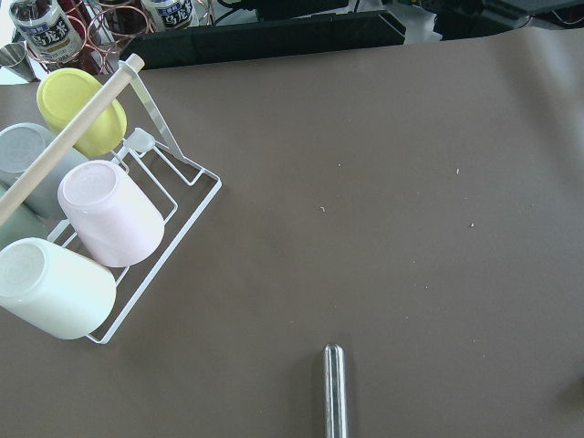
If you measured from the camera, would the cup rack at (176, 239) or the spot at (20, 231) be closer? Looks like the spot at (20, 231).
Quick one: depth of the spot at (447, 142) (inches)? 21.4 in, roughly.
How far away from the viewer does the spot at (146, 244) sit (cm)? Roughly 39.3 cm.
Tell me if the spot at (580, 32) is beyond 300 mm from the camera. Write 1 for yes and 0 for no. 1
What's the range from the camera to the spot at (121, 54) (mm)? The camera is 567 mm from the spot at (121, 54).
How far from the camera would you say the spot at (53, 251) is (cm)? 33.3 cm.
